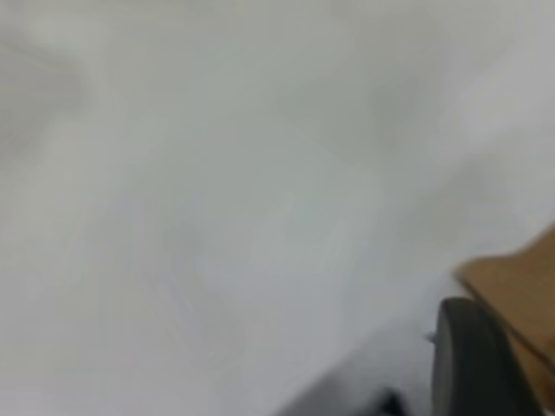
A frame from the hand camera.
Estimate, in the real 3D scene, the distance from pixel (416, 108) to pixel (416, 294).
around 0.133 m
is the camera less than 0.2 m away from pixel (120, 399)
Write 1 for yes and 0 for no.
0
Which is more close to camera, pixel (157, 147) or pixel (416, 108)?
pixel (157, 147)
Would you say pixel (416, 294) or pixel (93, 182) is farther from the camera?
pixel (416, 294)
